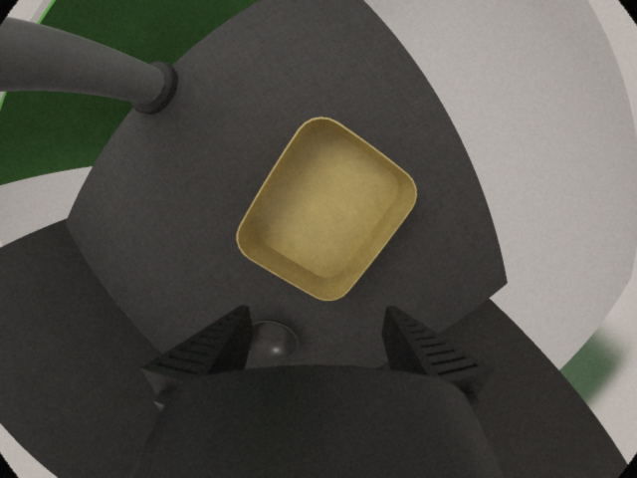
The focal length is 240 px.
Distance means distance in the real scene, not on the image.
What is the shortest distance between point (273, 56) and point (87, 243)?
53.1 centimetres

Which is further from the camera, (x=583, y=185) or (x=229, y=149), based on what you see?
(x=583, y=185)

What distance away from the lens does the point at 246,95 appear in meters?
0.284

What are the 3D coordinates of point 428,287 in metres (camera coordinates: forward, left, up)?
(0.383, -0.193, -0.085)

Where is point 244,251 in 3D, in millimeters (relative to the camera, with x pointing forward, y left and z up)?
(290, 93, -16)

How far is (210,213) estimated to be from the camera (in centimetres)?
33.8

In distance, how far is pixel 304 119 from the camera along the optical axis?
0.978ft

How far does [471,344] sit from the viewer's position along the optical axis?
1.607 feet

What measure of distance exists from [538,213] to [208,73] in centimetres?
206.7

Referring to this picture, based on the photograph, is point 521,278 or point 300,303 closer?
point 300,303

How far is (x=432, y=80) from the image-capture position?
100.5cm

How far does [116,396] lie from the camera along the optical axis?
271 millimetres

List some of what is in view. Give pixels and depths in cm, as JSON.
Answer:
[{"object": "bin", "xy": [325, 210], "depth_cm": 33.6}]

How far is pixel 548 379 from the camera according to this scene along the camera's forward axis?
26.3cm

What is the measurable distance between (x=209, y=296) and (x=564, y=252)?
2653mm

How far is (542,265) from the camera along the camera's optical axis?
138.6 cm

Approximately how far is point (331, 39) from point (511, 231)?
5.566 feet

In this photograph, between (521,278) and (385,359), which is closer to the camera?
(385,359)
